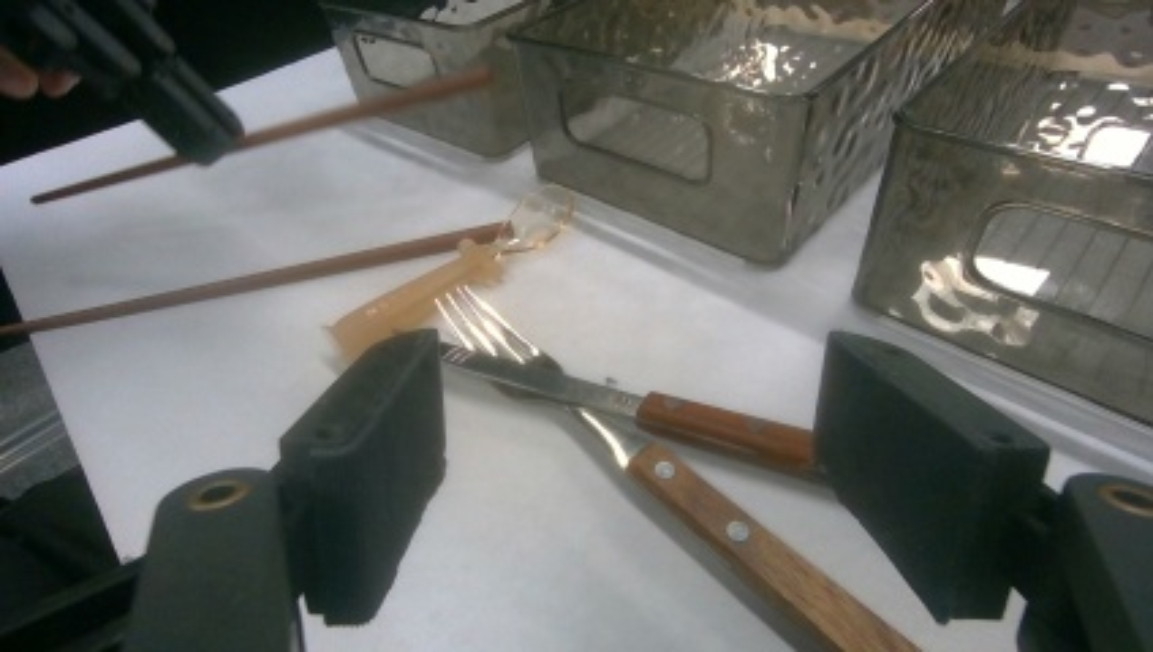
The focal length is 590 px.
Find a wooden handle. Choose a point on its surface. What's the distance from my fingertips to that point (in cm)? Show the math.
Where the fingertips would meet: at (622, 360), depth ≈ 11.2 cm
Wooden handle: at (789, 582), depth ≈ 15.0 cm
Forward = object depth − fingertip depth = 15.0 − 11.2 = 3.8 cm
Right of the fingertips ≈ 4.6 cm
Down from the fingertips ≈ 5.9 cm
Straight-line distance = √(forward² + right² + down²) = √(3.8² + 4.6² + 5.9²) = 8.4 cm
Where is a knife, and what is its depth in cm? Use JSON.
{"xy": [754, 441], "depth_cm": 18.3}
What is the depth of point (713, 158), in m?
0.235
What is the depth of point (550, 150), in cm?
30.6
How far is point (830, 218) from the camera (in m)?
0.273
